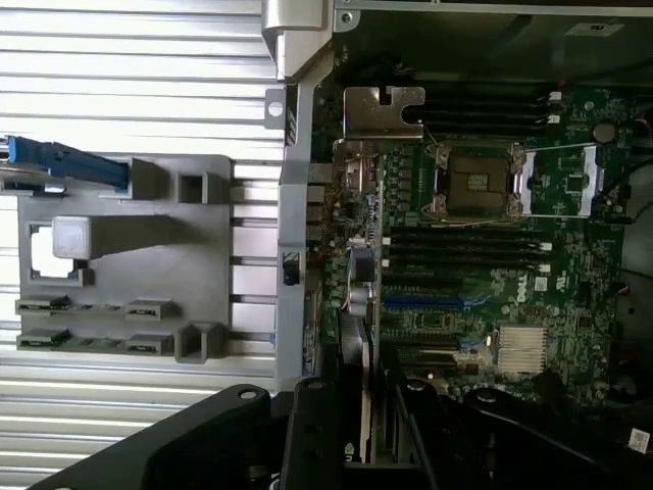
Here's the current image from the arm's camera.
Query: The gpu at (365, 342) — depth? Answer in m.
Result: Roughly 0.142 metres.
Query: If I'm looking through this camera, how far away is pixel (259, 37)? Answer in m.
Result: Roughly 0.393 metres.
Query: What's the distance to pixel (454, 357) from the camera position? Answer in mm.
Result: Roughly 389 millimetres.
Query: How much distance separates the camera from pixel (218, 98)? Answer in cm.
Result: Roughly 39.9 centimetres.
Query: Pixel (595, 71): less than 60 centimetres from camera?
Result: Yes.
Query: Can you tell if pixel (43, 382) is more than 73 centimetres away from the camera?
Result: No.
